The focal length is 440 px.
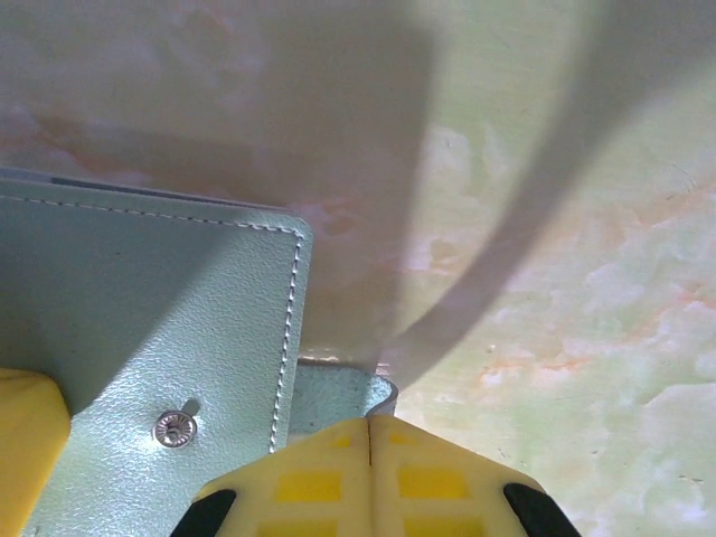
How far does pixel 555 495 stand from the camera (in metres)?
0.144

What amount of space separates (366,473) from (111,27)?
0.340 feet

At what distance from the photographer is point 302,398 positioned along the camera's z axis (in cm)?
11.8

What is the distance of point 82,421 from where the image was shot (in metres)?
0.098

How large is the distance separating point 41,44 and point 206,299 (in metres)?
0.065

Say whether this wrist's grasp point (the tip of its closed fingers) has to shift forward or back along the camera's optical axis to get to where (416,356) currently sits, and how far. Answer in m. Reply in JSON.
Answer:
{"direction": "forward", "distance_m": 0.031}

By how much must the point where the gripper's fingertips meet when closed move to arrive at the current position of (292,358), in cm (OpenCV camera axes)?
(-1.7, -1.6, 0.7)

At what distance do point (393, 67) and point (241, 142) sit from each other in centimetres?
4.0

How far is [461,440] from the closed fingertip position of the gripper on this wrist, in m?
0.052

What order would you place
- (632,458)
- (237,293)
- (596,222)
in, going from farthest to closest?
(632,458) > (596,222) > (237,293)

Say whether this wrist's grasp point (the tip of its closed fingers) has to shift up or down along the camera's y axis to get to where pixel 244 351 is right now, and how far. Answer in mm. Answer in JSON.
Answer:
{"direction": "up", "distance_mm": 18}

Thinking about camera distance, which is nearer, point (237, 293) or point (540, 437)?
point (237, 293)

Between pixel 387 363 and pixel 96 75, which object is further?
pixel 387 363

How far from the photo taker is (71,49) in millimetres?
93

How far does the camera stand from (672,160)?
0.389 ft

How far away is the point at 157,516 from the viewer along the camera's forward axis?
106 millimetres

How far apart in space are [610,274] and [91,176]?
13.9 cm

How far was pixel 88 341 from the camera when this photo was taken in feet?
0.307

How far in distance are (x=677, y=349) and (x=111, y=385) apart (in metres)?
0.160

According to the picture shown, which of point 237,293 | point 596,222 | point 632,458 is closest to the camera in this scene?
point 237,293

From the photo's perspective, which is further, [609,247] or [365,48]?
[609,247]

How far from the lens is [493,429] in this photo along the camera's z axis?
0.438ft

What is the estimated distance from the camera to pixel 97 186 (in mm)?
98

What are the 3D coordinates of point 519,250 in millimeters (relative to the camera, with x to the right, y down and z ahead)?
(43, -5, 119)

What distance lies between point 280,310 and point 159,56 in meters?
0.062

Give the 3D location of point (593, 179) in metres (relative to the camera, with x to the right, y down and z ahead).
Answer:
(0.063, -0.024, 0.117)

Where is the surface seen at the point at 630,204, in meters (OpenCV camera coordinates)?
(0.075, -0.018, 0.120)
